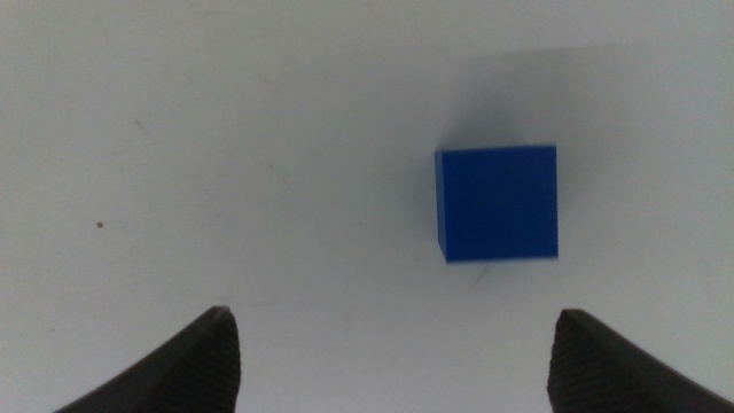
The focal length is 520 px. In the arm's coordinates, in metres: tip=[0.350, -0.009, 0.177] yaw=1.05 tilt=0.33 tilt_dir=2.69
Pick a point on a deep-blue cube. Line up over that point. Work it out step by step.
Deep-blue cube: pixel (498, 201)
Spot straight below the gripper: (385, 261)
Offset right in the picture ~ 0.050 m
Offset up in the picture ~ 0.034 m
Picture right, in the arm's axes = (cos(yaw), sin(yaw)) = (cos(1.05), sin(1.05)) = (0.498, 0.867)
Picture up, in the arm's axes = (-sin(yaw), cos(yaw)) = (-0.867, 0.498)
Move = offset right * picture right + offset up * picture up = 0.050 * (0.498, 0.867) + 0.034 * (-0.867, 0.498) = (-0.005, 0.060) m
Target = tip + move = (0.350, -0.009) + (-0.005, 0.060) = (0.345, 0.051) m
Length of the move = sqrt((-0.005)**2 + 0.060**2) = 0.060 m
Lined up before the move (within 0.02 m)? 0.060 >= 0.02, so no
